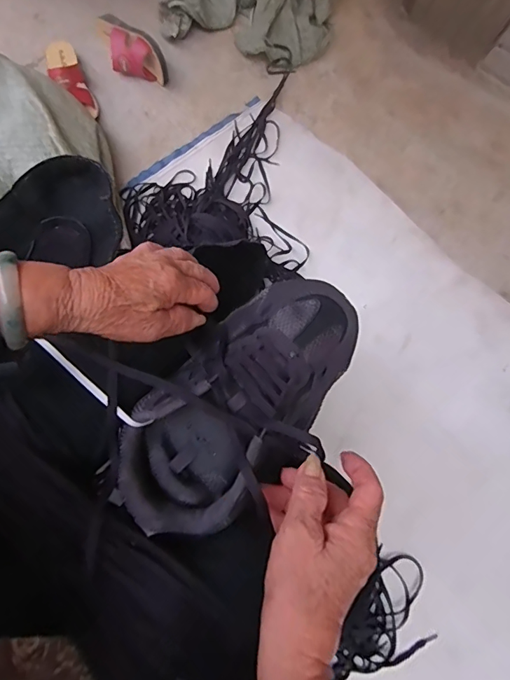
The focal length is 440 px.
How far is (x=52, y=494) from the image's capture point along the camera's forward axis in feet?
1.129

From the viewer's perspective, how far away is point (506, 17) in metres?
0.902

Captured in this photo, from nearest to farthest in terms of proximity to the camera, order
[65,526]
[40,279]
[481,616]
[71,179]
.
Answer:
[40,279]
[65,526]
[71,179]
[481,616]

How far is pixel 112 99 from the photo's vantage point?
88.0 centimetres

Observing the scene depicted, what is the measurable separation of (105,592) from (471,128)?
1.092 meters

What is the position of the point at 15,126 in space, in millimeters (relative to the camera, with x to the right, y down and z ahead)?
(-418, -371, 671)

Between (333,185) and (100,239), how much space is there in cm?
57.8

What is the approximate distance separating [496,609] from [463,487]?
165 millimetres

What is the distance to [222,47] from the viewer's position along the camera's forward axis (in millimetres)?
940

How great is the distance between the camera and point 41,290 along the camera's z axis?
0.275m

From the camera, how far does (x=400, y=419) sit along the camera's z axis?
0.844 m

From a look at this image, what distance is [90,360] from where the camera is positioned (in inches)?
14.09

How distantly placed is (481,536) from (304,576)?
0.632m

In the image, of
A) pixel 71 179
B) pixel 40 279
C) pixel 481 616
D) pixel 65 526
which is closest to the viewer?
pixel 40 279

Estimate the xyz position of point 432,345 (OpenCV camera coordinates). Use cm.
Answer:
(31.0, -0.3, 84.7)

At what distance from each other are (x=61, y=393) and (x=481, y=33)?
3.816ft

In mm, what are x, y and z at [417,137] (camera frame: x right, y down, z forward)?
(354, -451, 948)

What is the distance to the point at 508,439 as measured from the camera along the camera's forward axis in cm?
85.3

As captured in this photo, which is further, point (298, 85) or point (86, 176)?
point (298, 85)

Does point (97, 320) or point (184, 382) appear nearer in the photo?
point (97, 320)

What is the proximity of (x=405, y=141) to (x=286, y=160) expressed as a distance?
273mm

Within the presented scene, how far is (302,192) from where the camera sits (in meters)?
0.880

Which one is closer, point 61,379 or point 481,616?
point 61,379
